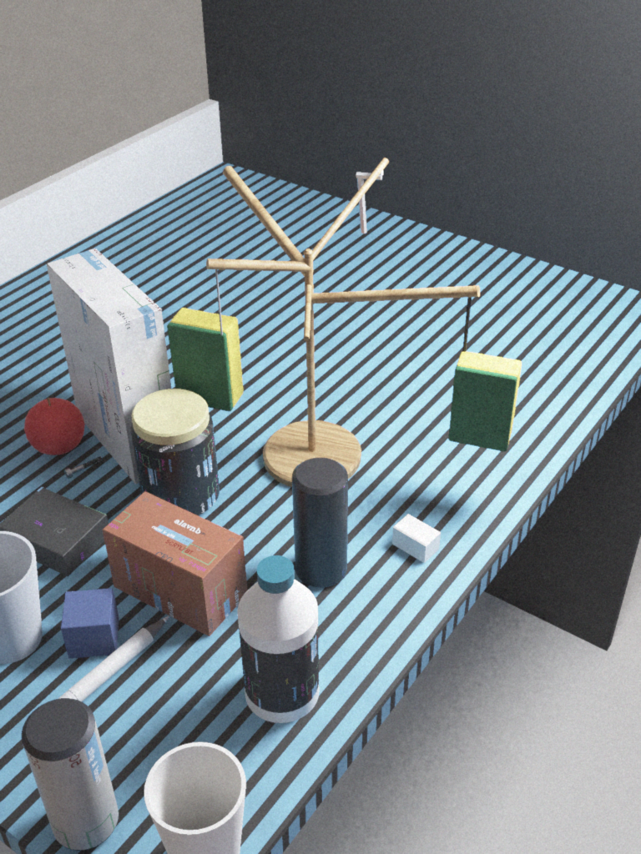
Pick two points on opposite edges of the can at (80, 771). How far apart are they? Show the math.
Actual span ≈ 5.2 cm
Edges: (36, 783), (106, 765)
Apparent span = √((106 − 36)² + (783 − 765)²) = 72 px
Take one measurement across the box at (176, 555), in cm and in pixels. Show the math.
Actual span ≈ 10.3 cm
Edges: (150, 606), (197, 516)
Apparent span = √((197 − 150)² + (606 − 516)²) = 102 px
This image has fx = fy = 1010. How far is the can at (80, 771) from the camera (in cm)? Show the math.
Distance from the camera = focal length × actual span / apparent span = 1010 × 5.2 / 72 = 72.9 cm
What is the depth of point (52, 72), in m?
4.244
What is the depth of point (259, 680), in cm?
85.6
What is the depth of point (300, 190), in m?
1.698
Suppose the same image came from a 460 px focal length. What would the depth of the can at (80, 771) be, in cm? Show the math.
Distance from the camera = focal length × actual span / apparent span = 460 × 5.2 / 72 = 33.2 cm
